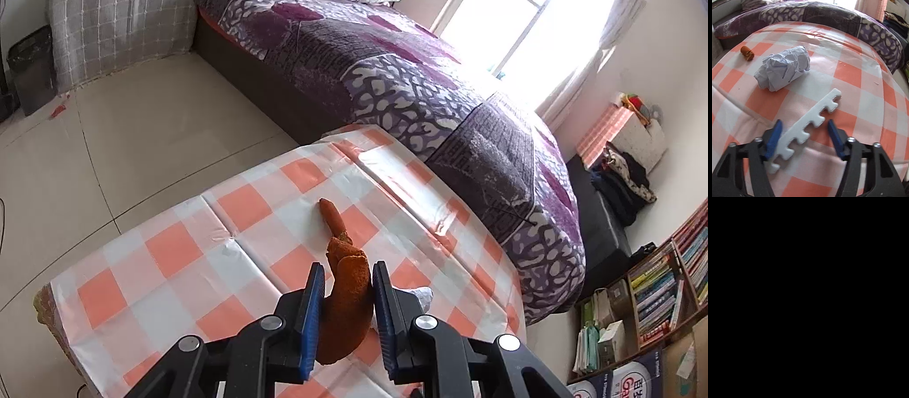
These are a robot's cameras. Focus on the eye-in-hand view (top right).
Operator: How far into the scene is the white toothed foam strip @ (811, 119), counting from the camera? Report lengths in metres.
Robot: 0.114 m
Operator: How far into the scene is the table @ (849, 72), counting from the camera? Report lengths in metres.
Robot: 0.172 m
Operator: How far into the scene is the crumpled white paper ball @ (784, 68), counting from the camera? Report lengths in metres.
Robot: 0.109 m
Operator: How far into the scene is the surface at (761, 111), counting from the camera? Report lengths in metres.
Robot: 0.122 m
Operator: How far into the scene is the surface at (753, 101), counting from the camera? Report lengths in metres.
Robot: 0.128 m
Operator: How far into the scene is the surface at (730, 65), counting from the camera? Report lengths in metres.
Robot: 0.165 m
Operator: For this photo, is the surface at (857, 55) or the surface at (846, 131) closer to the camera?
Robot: The surface at (846, 131)
